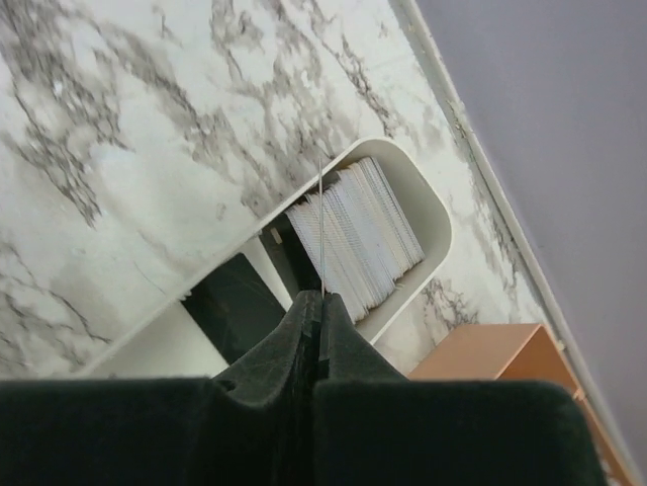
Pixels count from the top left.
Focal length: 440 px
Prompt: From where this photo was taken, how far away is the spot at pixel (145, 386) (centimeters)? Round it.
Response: 3

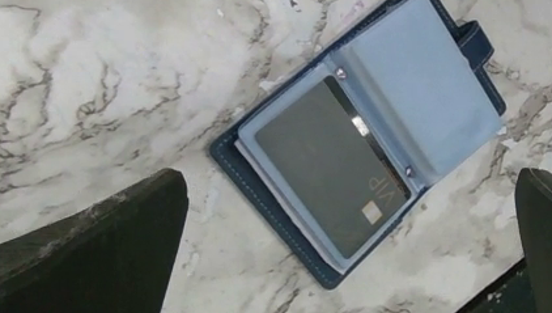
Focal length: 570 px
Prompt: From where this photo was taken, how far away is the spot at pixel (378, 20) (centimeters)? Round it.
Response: 30

